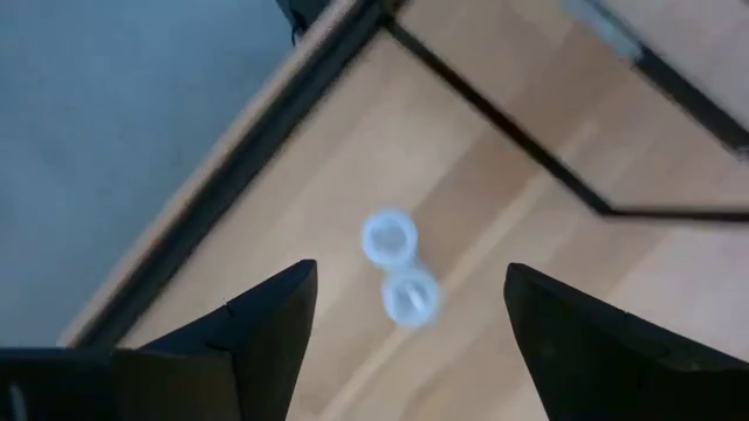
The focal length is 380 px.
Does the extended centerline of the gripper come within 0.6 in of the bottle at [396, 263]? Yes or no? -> No.
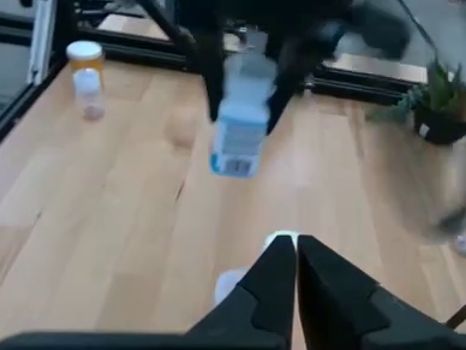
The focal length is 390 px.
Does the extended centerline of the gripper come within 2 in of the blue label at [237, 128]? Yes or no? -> Yes.
